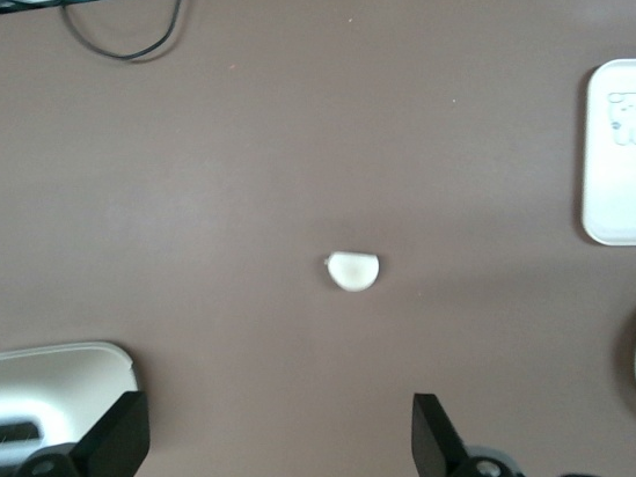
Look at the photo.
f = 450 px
For this image, determine the depth of the surface at (6, 203). (Unit: m) Answer in a sentence.
Answer: The distance between the lens and the surface at (6, 203) is 0.569 meters.
Is the separation between the surface at (203, 114) and the camera under 1 meter?
Answer: Yep.
i need the depth for the surface at (52, 211)
(Unit: m) Answer in a sentence.
Answer: By my estimate, the surface at (52, 211) is 0.569 meters from the camera.
The surface at (554, 169) — depth, in m? Answer in a sentence.
Answer: Along the camera's viewing axis, the surface at (554, 169) is 0.561 meters out.
Is the surface at (366, 131) less than 0.24 meters from the camera?
Answer: Nope.
Guess how far the surface at (389, 1) is from the lens. (Unit: m) Answer in a sentence.
Answer: Looking through the camera, the surface at (389, 1) is about 0.552 meters away.
